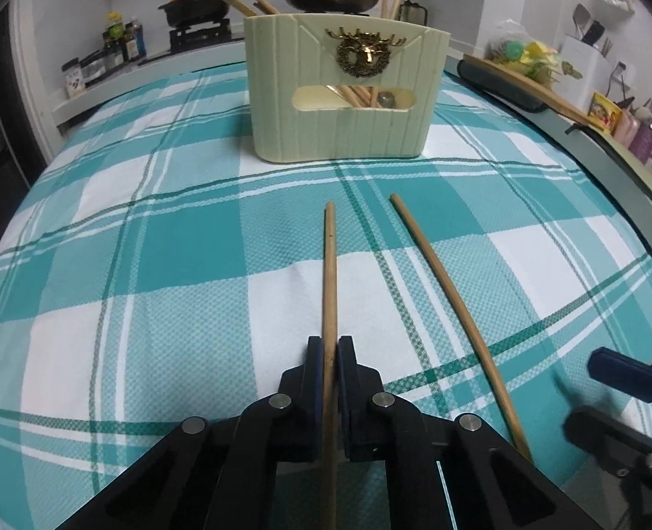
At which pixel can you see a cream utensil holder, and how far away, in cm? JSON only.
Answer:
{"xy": [342, 96], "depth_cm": 18.8}

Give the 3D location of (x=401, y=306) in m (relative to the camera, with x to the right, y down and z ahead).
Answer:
(0.039, 0.021, 0.139)

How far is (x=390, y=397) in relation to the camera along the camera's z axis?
0.255ft

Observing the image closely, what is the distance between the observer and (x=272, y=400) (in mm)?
77

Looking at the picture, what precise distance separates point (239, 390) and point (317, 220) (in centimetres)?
11.1

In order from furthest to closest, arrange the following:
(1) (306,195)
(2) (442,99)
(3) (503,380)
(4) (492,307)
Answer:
1. (2) (442,99)
2. (1) (306,195)
3. (4) (492,307)
4. (3) (503,380)

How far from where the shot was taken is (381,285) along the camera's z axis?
0.15 meters

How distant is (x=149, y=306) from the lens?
5.19 inches

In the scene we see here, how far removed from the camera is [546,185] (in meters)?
0.24

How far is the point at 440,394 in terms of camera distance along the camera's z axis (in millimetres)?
110

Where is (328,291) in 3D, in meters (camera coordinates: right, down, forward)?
(0.001, 0.013, 0.141)

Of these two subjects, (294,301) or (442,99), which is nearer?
(294,301)

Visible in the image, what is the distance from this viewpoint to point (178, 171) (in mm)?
211

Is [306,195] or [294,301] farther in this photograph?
[306,195]

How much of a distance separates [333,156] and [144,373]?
0.20m

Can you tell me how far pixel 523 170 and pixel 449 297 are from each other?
0.756 feet

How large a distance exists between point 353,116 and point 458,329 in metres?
0.17

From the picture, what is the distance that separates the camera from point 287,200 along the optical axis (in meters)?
0.19
